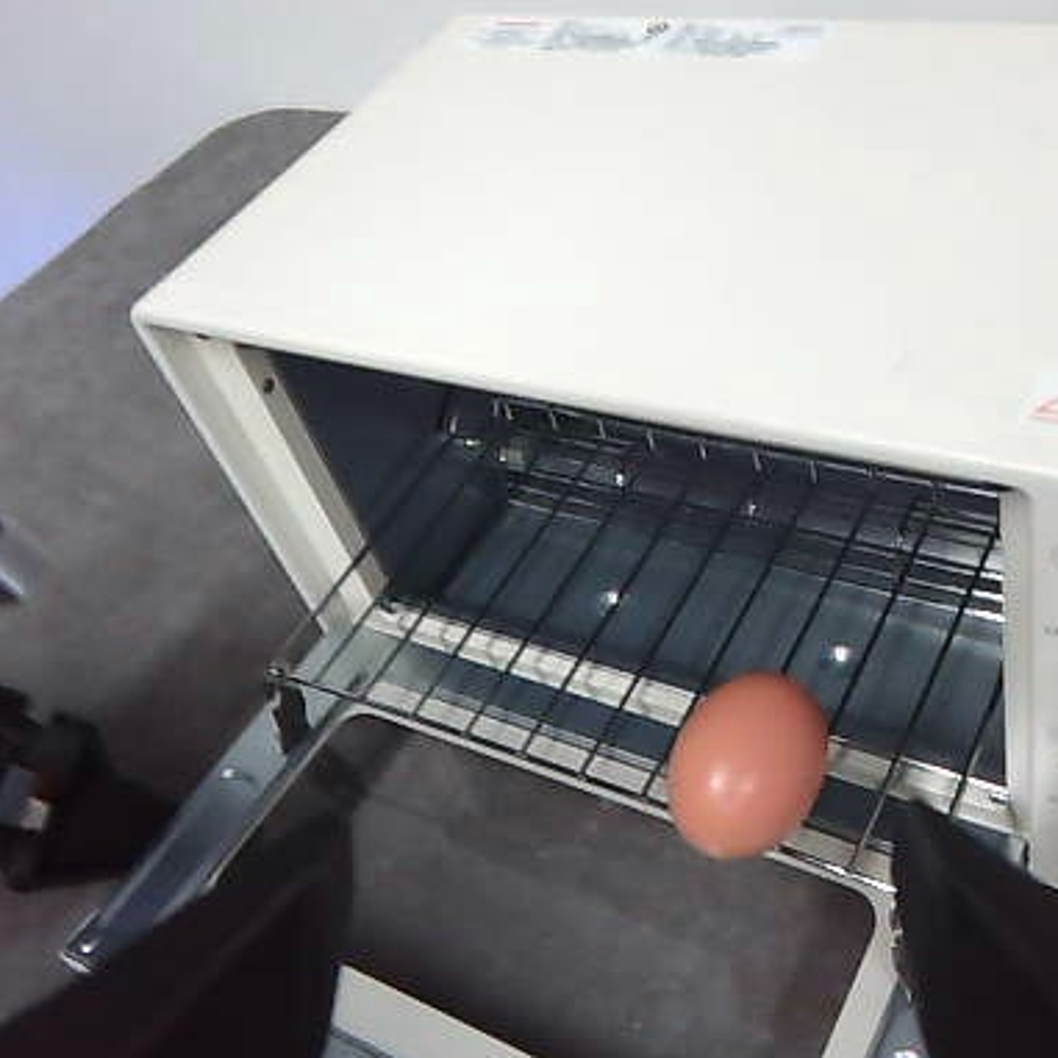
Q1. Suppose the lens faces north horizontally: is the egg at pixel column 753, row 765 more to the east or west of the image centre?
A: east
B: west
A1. A

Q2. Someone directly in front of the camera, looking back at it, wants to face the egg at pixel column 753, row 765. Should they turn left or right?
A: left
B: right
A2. A

